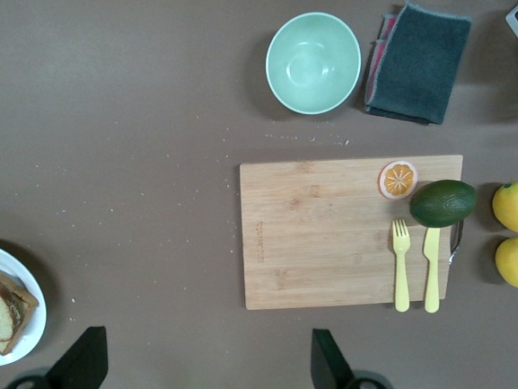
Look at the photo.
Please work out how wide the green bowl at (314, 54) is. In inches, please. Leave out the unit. 4.6
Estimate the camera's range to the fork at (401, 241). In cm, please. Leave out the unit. 52.3
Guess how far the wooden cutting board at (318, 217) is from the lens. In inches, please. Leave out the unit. 20.6
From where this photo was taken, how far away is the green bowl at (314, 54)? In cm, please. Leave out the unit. 46.3
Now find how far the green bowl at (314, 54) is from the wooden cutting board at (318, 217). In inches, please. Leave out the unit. 9.0
